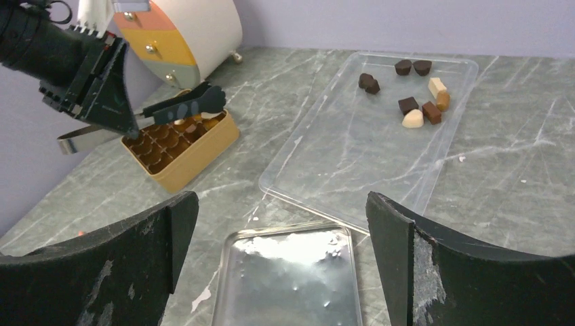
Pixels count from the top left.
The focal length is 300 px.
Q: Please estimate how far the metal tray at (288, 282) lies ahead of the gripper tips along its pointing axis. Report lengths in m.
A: roughly 0.044 m
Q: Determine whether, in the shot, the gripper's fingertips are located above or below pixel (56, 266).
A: above
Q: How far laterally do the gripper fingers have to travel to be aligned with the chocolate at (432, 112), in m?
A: right: 0.225 m
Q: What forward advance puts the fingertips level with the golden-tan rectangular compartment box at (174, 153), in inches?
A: roughly 10.9 in
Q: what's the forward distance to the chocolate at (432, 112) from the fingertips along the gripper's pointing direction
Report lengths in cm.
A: roughly 27.8 cm
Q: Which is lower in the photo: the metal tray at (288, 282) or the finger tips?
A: the metal tray at (288, 282)
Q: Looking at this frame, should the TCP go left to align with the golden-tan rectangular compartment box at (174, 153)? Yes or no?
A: yes
